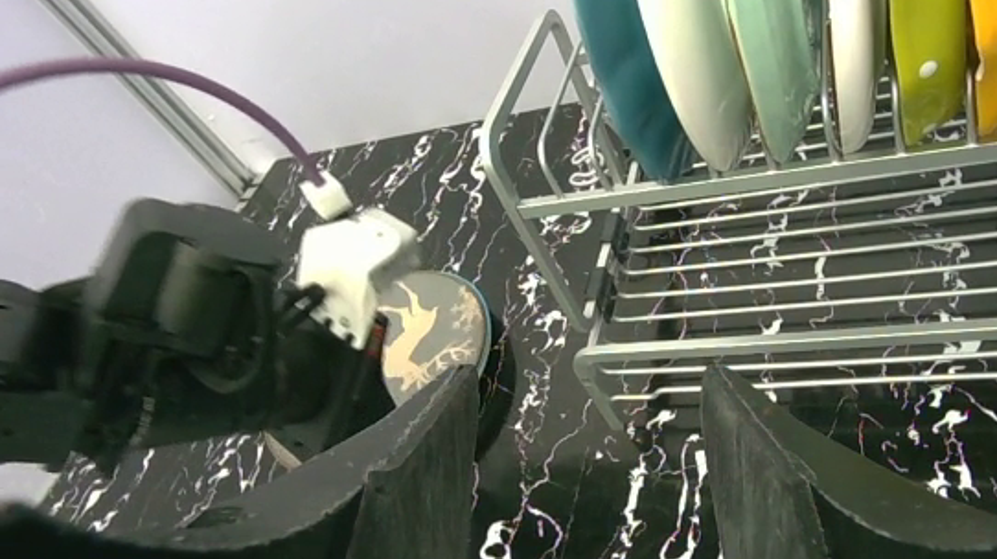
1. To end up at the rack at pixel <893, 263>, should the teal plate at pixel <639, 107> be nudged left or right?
right
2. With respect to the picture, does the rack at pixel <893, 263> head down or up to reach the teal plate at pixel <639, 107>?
up
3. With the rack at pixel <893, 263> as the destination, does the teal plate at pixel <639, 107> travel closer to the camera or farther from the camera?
farther
